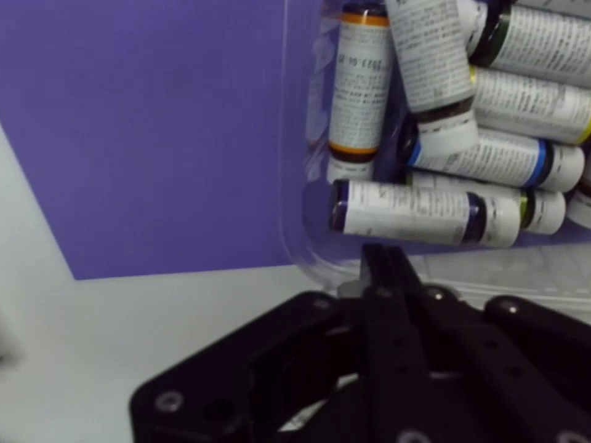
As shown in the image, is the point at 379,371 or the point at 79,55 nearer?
the point at 379,371

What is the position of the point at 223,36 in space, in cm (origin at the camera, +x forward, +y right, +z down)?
(20.3, -3.2, -8.3)

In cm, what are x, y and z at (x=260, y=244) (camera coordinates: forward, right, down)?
(25.6, -2.0, 1.3)

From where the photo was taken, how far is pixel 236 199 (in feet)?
0.797

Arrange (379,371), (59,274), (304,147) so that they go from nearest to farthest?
(379,371), (304,147), (59,274)

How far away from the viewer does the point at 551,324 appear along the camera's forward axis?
0.111 metres

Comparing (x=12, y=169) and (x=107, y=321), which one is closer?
(x=12, y=169)

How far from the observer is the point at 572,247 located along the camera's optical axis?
0.238 m

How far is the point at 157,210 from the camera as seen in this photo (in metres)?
0.250

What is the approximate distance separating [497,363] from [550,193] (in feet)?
0.451

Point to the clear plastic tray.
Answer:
[559,280]

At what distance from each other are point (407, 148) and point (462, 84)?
40mm

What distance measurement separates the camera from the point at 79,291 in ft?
0.940

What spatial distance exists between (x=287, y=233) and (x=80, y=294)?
14.2cm

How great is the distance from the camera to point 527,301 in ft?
0.397

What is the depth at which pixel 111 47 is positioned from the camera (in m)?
0.209

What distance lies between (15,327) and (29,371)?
4.4 cm

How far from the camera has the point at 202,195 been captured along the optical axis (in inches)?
9.59
